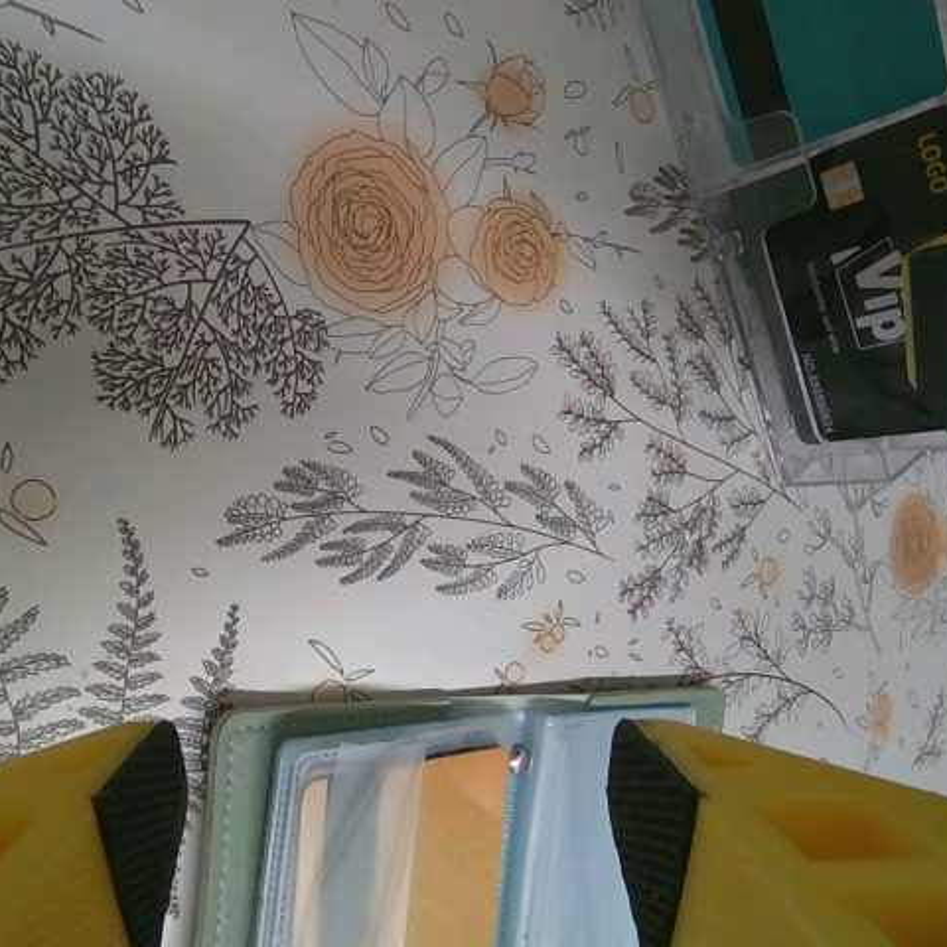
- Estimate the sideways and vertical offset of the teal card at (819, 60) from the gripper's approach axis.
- right by 113 mm / up by 83 mm
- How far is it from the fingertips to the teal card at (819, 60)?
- 212 mm
